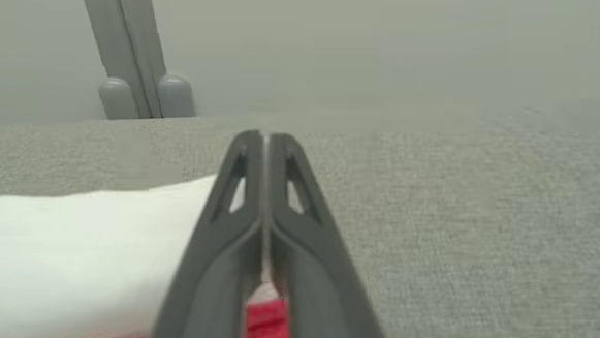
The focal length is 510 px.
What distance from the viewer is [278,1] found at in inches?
21.17

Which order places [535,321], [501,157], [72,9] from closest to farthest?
[535,321] < [501,157] < [72,9]

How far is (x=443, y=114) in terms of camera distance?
31.5cm

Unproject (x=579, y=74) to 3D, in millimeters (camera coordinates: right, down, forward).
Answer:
(320, -110, 607)

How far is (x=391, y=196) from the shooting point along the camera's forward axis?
0.252 m

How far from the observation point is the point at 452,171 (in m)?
0.268

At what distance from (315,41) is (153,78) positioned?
20.0 centimetres

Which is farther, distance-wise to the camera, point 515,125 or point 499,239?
point 515,125

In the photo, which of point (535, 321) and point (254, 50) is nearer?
point (535, 321)

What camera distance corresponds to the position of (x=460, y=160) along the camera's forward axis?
27.4cm

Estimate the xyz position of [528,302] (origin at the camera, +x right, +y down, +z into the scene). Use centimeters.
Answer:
(8.4, 4.9, 20.6)

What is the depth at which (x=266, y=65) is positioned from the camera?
0.589 meters

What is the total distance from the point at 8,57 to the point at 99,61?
110 mm

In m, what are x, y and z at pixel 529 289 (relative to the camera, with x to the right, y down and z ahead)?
(0.087, 0.045, 0.210)

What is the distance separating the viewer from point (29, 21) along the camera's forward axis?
537mm

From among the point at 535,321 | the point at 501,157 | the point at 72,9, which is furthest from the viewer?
the point at 72,9

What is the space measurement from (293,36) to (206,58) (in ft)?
0.349

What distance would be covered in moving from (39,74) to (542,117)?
53.9 cm

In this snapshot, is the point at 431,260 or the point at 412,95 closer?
the point at 431,260

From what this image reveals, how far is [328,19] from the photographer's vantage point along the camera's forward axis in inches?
21.79

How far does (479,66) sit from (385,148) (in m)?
0.364

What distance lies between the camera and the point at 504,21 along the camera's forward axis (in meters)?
0.562

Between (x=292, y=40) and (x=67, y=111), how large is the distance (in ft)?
0.989
